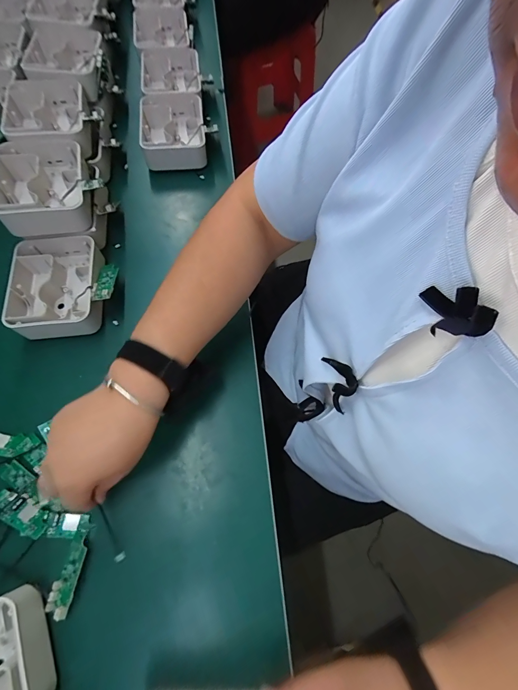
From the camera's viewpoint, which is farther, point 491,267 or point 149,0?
point 149,0

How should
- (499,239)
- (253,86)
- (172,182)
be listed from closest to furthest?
(499,239) → (172,182) → (253,86)

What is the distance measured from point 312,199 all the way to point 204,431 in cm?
31.2

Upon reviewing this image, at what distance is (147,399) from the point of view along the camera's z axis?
11.03 inches

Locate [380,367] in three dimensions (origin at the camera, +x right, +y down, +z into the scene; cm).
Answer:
(9.1, 1.7, 23.8)

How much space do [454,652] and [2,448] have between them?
487 mm

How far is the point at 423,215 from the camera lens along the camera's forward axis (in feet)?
0.655

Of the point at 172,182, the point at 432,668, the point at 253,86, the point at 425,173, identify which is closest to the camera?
the point at 425,173

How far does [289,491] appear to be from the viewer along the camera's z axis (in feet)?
1.691

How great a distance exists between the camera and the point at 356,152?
0.741 feet

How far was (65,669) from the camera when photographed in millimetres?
297

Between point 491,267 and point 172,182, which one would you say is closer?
point 491,267

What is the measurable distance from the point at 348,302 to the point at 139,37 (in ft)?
2.174

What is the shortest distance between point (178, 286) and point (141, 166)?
335 millimetres

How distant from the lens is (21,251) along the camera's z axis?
1.359ft

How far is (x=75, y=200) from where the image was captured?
16.10 inches

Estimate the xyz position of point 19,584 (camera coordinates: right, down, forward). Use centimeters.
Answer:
(-23.5, 23.5, 31.2)

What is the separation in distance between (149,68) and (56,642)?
0.793m

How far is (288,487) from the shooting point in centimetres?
51.7

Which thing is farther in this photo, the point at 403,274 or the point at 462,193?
the point at 403,274

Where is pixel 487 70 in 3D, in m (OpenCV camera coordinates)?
(0.121, -0.146, 0.169)

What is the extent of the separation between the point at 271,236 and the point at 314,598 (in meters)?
0.862

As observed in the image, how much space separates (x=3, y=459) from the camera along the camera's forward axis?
350 mm
